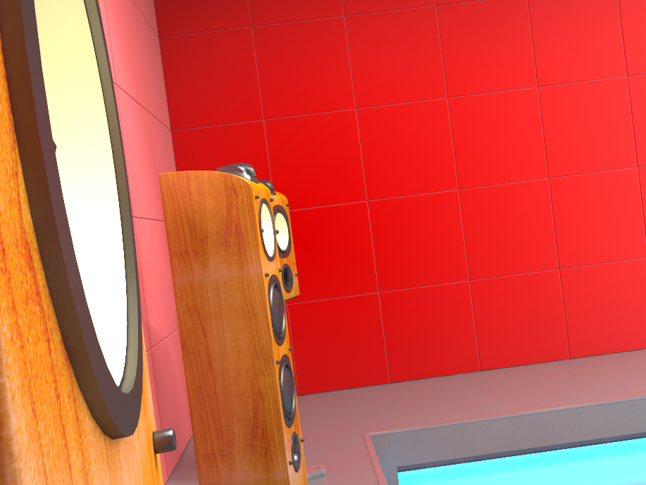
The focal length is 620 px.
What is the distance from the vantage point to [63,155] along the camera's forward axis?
21 cm

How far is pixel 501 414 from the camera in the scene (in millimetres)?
2625

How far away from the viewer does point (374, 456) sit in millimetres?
2320

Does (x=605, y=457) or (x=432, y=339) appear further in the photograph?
(x=432, y=339)

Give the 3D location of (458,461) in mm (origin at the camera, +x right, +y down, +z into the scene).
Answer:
(612, 985, 2802)

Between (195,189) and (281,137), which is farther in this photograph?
(281,137)

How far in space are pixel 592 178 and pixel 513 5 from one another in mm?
1034

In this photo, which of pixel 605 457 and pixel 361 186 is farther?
pixel 361 186

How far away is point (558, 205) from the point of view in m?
3.42

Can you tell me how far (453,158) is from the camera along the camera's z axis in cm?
340

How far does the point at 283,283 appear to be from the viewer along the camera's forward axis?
209 cm

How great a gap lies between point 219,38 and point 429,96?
3.84ft

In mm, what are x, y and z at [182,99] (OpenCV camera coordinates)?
(-748, -761, 3342)

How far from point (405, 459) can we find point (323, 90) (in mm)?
1921

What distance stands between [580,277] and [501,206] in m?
0.58

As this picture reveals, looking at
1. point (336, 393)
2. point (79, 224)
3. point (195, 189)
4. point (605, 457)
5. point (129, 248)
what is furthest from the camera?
point (336, 393)

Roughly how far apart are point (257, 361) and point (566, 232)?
2452mm

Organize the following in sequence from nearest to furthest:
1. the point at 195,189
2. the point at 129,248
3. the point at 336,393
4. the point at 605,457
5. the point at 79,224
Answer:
the point at 79,224 < the point at 129,248 < the point at 195,189 < the point at 605,457 < the point at 336,393

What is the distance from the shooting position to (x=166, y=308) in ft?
8.84

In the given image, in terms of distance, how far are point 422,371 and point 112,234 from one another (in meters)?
3.30

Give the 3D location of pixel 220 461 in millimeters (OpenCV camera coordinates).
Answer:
(-251, 538, 1529)

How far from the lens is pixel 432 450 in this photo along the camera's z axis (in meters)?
2.60

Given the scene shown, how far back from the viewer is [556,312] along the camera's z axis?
11.2ft
